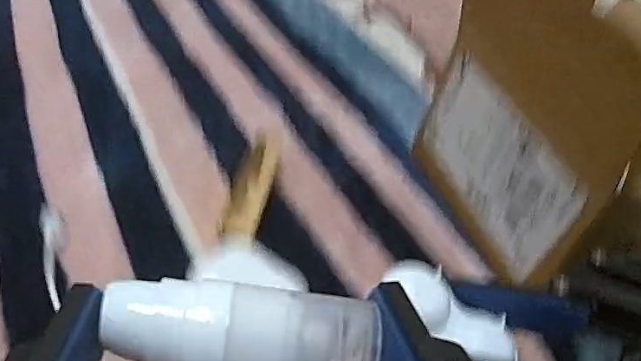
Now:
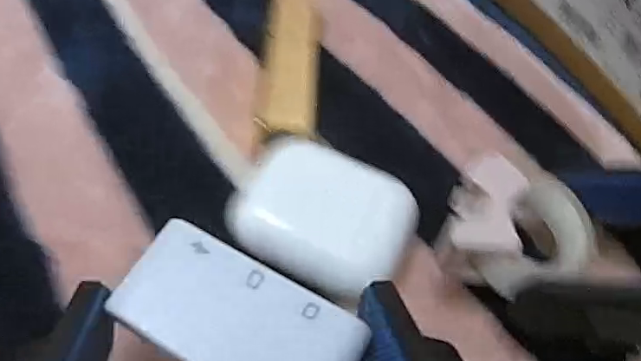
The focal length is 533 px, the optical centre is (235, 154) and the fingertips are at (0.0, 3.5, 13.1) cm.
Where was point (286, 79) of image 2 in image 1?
[245, 200]
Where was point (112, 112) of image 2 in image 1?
[124, 199]
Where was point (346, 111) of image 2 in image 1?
[282, 230]
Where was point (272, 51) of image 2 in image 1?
[240, 180]
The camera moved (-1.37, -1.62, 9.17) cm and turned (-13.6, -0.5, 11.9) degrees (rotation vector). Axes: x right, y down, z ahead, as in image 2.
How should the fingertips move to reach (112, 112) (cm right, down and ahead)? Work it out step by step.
Match in image 1: (124, 199)
Lens distortion: too large to triangulate
Depth by eye ≈ 19.1 cm
Right of the camera = (x - centre x) * depth / focal length = (112 - 235) * 19.1 / 533 = -4.4 cm
Down from the camera = (y - centre y) * depth / focal length = (112 - 154) * 19.1 / 533 = -1.5 cm
Offset = (right, down, depth) - fingertips = (-4.4, -1.5, 19.1) - (0.0, 3.5, 13.1) = (-4.4, -5.0, 6.0) cm
Would the fingertips close on that exact spot? no
